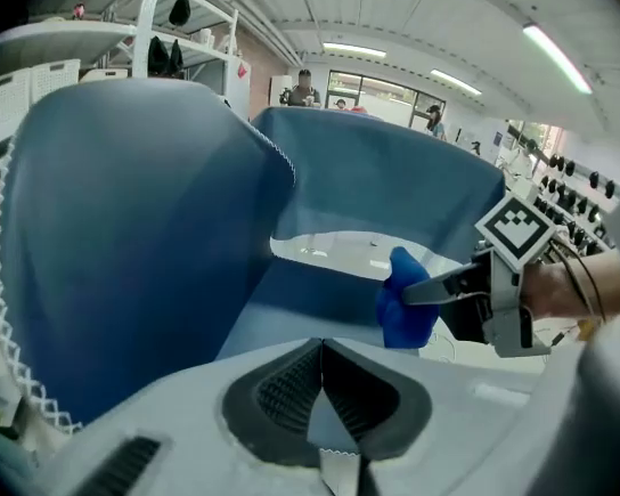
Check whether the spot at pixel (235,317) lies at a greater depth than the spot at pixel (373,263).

No

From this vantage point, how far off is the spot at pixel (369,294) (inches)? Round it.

16 in

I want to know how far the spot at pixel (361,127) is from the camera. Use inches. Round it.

12 in

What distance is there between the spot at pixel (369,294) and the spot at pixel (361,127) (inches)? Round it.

15 in

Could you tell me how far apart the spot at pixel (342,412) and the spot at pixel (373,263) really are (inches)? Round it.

45 in

